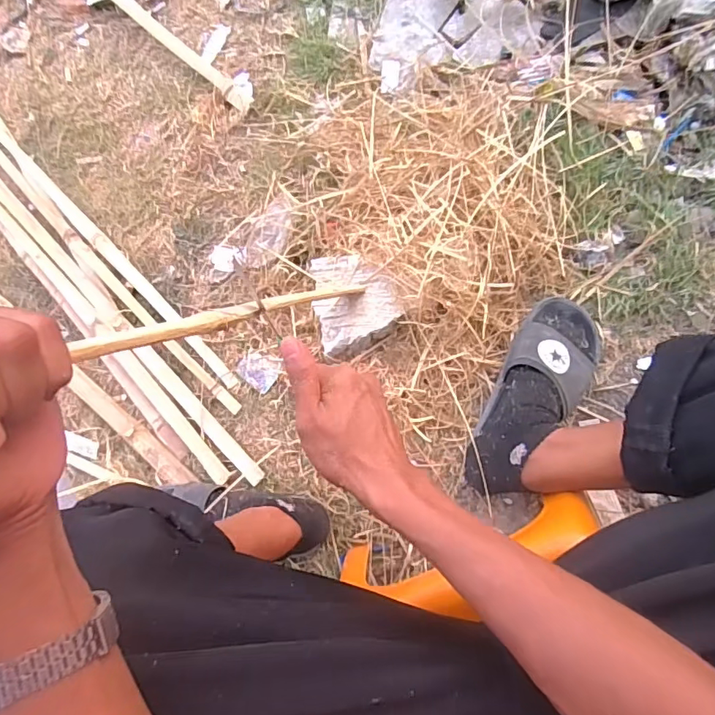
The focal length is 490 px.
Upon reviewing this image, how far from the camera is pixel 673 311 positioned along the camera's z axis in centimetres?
61.8

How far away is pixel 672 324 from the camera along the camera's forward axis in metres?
0.620

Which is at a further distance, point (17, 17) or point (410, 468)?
point (17, 17)

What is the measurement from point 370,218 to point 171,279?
33.4 centimetres

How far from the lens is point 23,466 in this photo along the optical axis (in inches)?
7.47

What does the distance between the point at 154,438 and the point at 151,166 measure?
43.4cm

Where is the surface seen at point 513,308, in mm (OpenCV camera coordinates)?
(208, -65, 655)

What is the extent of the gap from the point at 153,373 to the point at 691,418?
2.167 feet

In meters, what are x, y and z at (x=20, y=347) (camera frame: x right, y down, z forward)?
(-0.116, -0.003, 0.169)

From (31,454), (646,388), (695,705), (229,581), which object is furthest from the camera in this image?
(646,388)

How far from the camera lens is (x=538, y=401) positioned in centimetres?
54.1

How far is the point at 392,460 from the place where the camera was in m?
0.335

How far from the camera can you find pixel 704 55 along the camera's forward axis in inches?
25.34

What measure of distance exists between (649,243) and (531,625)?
0.538m

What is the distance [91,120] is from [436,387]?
0.725 m

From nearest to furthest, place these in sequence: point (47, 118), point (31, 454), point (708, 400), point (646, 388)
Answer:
point (31, 454) → point (708, 400) → point (646, 388) → point (47, 118)

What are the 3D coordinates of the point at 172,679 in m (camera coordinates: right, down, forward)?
(-0.100, 0.174, 0.267)

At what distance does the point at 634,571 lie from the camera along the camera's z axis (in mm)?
340

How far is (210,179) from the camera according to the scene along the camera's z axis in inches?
30.69

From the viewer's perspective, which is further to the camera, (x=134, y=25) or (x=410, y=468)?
(x=134, y=25)

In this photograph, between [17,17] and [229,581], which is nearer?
[229,581]

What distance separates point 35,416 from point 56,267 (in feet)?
2.336

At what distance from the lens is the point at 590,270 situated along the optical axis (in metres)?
0.639
